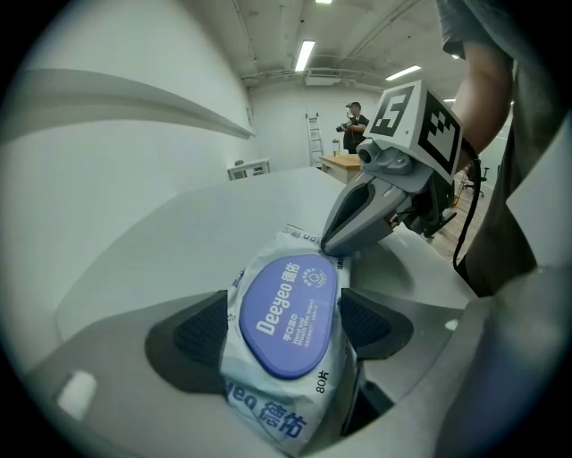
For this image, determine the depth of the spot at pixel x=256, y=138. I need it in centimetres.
381 cm
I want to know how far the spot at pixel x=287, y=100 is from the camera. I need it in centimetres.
327 cm
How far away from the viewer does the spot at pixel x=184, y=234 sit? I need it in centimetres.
29 cm
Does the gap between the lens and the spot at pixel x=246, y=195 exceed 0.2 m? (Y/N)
Y
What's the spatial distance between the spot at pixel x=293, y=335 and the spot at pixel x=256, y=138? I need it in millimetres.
4766 mm
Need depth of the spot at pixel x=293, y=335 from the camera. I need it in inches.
3 in
